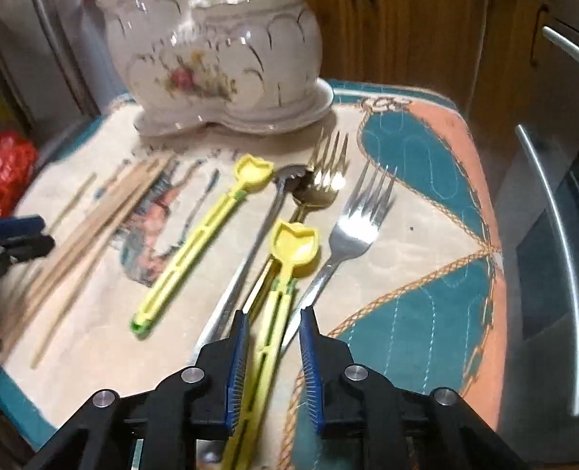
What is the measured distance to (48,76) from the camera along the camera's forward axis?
1.836 feet

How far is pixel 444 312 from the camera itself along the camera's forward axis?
12.7 cm

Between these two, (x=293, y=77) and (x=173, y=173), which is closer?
(x=293, y=77)

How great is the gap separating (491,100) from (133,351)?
953 mm

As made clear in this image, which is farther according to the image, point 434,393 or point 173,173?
point 173,173

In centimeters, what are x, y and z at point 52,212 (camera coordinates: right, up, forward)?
(-21.4, 2.3, 20.6)

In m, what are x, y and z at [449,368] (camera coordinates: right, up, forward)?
(0.074, -0.060, 0.111)

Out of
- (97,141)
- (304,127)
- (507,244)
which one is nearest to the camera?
(304,127)

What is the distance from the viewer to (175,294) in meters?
0.149

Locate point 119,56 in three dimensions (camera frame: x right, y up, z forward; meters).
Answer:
(-0.126, 0.138, 0.168)

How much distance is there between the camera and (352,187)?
18.4 centimetres

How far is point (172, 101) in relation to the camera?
0.681 ft

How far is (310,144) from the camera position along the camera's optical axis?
219mm

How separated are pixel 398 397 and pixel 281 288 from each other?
79 mm

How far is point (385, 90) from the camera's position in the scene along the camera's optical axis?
0.261 metres

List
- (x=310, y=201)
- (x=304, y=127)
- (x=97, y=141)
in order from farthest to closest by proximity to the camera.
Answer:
(x=97, y=141) > (x=304, y=127) > (x=310, y=201)

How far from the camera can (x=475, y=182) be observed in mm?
181

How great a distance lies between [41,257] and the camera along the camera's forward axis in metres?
0.169

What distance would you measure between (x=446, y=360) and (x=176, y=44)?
24.9 cm

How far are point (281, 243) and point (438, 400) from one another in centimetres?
10.5

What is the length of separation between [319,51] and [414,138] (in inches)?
3.88

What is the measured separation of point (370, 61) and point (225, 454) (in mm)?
1110
